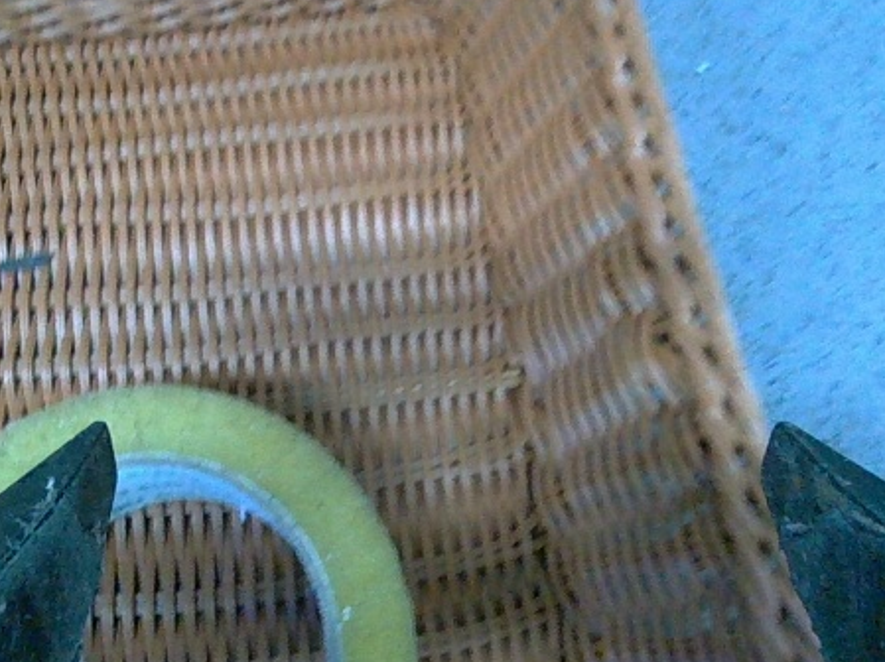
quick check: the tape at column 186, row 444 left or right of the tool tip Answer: left
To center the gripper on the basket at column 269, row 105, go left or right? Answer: left
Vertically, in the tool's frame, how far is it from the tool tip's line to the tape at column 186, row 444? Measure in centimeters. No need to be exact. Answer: down 4
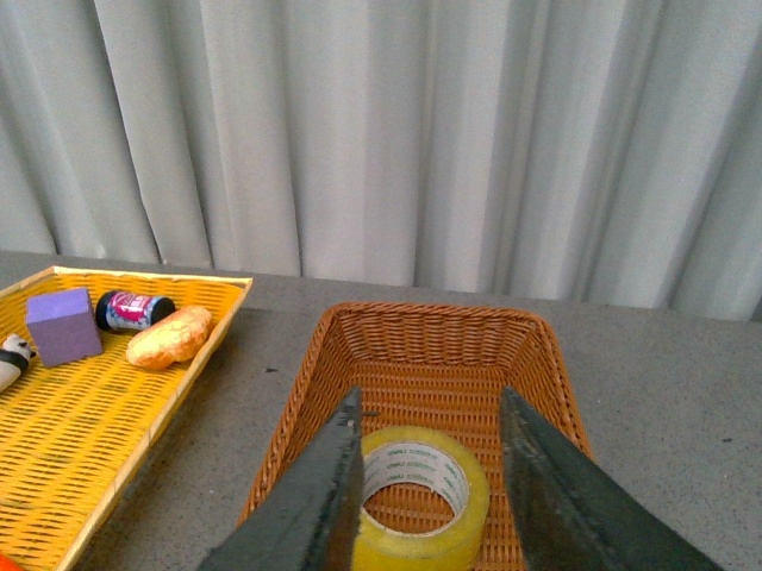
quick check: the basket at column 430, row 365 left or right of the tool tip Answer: right
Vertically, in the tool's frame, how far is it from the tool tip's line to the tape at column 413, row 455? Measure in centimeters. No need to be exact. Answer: down 23
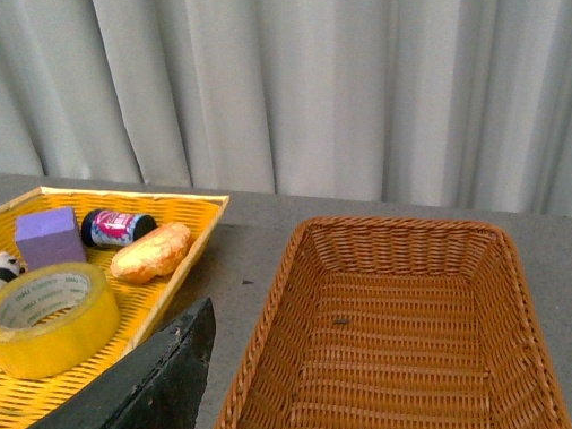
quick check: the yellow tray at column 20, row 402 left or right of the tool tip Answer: left
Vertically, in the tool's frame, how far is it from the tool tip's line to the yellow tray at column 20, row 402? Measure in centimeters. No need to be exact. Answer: down 27
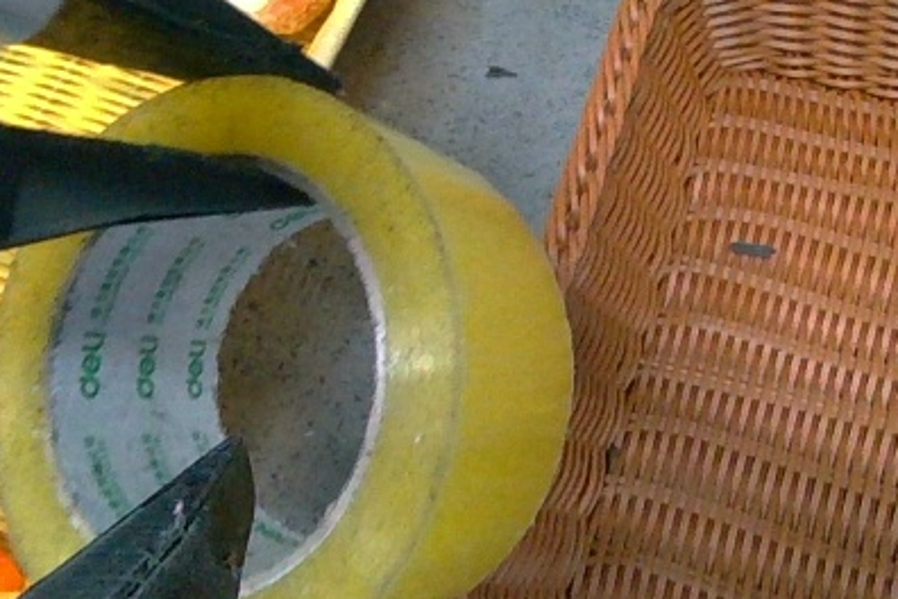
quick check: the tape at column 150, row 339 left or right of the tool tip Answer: left
